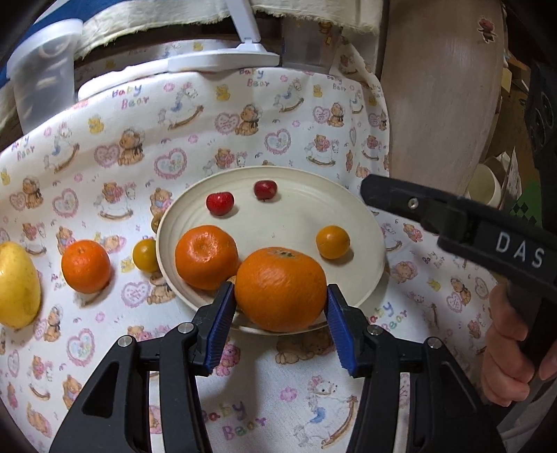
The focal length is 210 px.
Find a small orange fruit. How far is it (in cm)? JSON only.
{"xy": [332, 242], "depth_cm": 16.8}
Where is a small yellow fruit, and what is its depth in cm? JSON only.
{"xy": [146, 255], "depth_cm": 14.8}
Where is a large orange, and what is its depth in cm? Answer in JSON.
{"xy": [280, 289], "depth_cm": 9.7}
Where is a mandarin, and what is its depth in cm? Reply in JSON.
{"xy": [205, 256], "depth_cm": 13.2}
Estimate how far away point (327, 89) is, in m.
0.244
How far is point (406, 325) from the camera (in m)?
0.137
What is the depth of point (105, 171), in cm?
15.8
